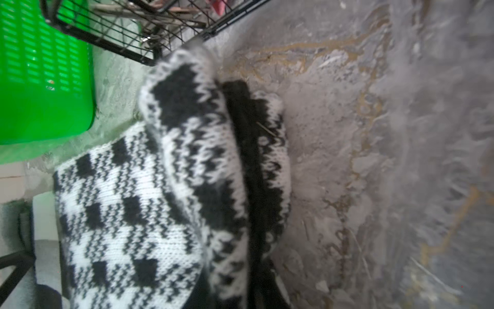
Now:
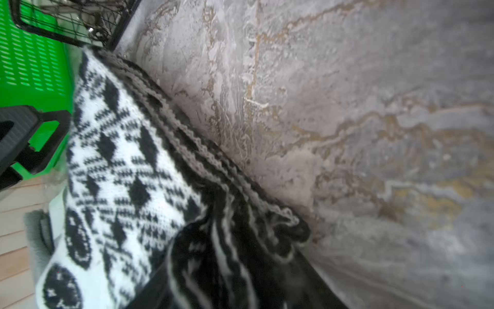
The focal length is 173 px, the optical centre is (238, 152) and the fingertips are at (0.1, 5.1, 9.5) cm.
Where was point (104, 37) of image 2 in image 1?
[158, 47]
